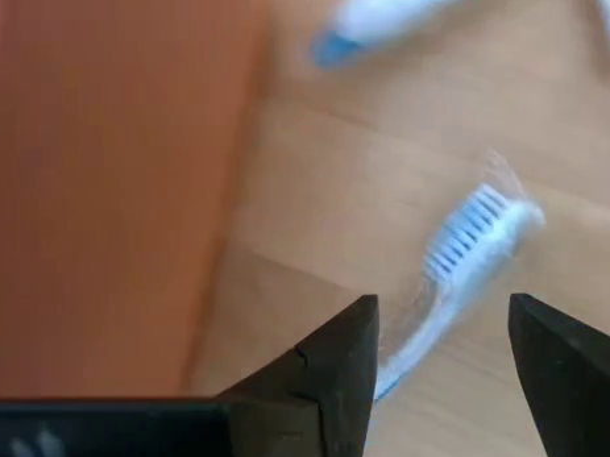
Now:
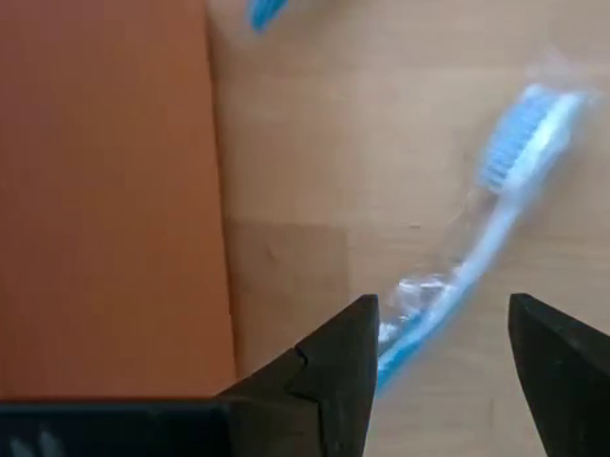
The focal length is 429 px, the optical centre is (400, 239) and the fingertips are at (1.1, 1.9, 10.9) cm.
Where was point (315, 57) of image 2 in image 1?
[355, 106]
